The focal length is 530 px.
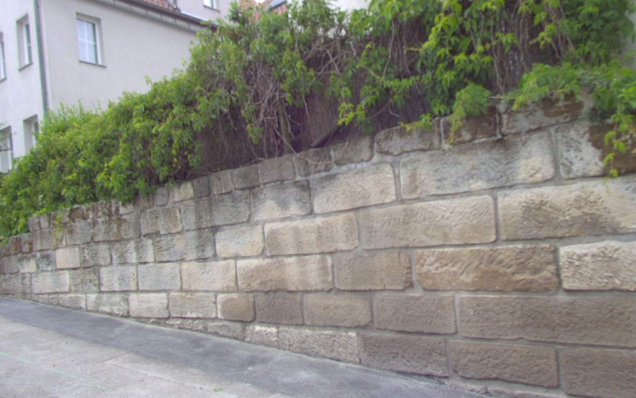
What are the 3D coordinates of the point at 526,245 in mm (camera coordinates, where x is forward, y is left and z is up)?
(3316, -1319, -286)

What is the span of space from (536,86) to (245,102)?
10.1 ft

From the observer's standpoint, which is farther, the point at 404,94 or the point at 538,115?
the point at 404,94

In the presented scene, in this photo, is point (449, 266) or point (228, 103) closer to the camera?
point (449, 266)

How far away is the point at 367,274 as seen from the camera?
4180 mm

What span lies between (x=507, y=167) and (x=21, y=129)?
15.4 m

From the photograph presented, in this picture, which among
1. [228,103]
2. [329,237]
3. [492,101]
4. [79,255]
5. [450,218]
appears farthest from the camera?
[79,255]

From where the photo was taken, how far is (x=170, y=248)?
6.08 m

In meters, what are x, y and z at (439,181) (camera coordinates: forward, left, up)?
(3.75, -0.87, 0.12)

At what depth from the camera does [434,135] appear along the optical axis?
3.75m

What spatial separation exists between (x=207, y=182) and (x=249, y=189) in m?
0.67

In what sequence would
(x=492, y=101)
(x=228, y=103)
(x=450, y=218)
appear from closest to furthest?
(x=492, y=101) → (x=450, y=218) → (x=228, y=103)

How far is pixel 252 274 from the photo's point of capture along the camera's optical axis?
16.9ft

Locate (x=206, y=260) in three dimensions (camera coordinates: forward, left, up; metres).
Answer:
(5.65, 1.19, -0.64)

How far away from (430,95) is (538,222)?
142 centimetres

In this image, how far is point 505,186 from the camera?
11.2 ft

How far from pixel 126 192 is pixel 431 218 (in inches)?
165

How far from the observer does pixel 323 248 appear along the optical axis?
14.8ft

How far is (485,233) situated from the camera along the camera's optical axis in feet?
11.5

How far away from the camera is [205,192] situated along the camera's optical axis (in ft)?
18.5

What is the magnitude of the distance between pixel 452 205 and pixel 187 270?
331 cm

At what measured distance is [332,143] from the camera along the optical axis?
489cm
